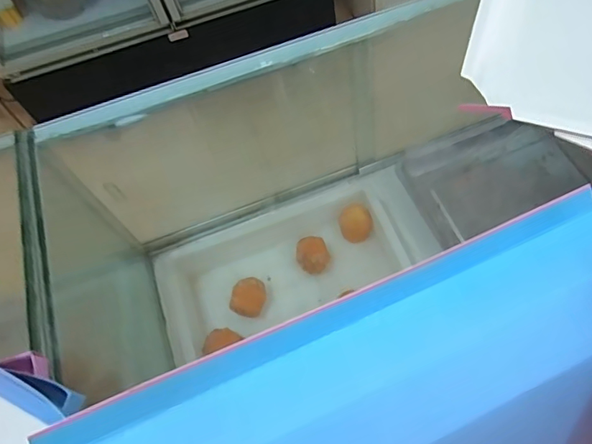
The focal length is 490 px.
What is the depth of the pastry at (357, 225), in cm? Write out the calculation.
Edge pixels: (355, 202), (355, 243)
Actual span ≈ 7.1 cm
Span in pixels = 243 − 202 = 41 px
Distance = focal length × actual span ÷ span in pixels = 490 × 7.1 ÷ 41 = 84.9 cm
